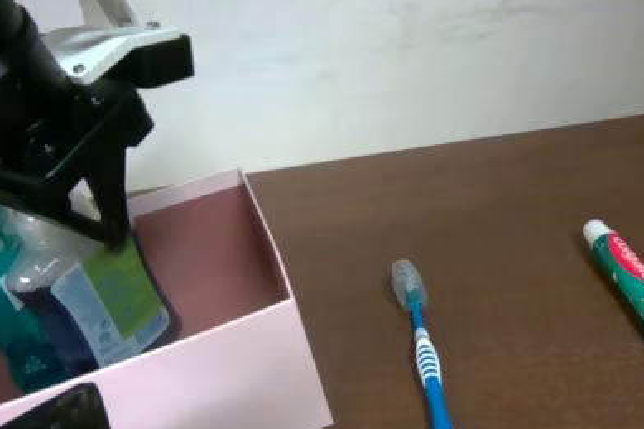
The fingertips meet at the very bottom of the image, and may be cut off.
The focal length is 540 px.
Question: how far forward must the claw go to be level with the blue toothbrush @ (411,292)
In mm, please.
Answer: 239 mm

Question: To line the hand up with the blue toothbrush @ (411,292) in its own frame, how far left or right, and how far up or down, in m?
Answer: 0.03 m right; 0.13 m down

